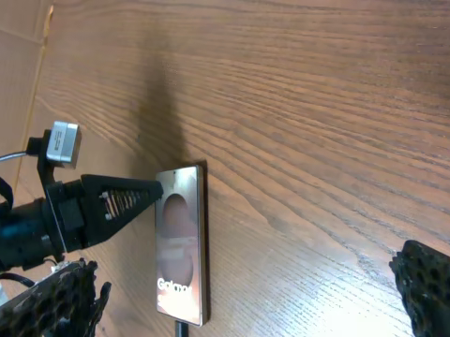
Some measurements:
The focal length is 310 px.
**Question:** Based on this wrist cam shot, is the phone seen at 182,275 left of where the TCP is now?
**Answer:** Yep

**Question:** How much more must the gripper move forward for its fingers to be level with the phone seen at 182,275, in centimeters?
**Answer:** 17.5 centimeters

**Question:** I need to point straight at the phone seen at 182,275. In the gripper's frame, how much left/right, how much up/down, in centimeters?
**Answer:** 5.7 centimeters to the left / 17.0 centimeters down

